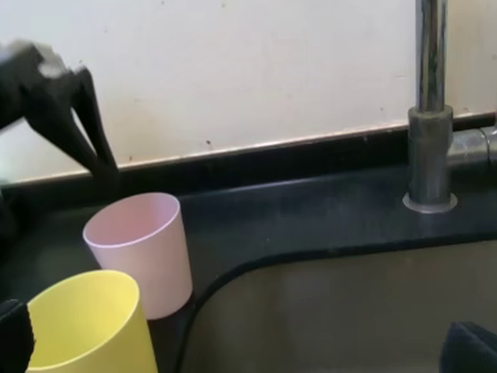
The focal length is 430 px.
<question>In this wrist-camera shot, is the faucet to the right or the left of the yellow cup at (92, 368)?</question>
<answer>Right</answer>
<question>Tell me whether the yellow cup needs to go down or up in the image to reach the faucet.</question>
<answer>Up</answer>
<question>to bring the faucet to the yellow cup, closer to camera or farther from camera?</question>
<answer>Closer</answer>
